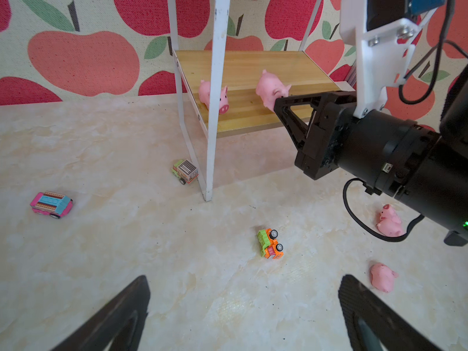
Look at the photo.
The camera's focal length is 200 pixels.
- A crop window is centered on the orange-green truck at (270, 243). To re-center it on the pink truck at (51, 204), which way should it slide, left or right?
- Left
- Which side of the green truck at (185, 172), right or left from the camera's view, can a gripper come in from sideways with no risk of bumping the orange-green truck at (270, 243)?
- Left
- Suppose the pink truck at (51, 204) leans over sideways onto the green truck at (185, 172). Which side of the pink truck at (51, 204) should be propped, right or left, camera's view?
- Right
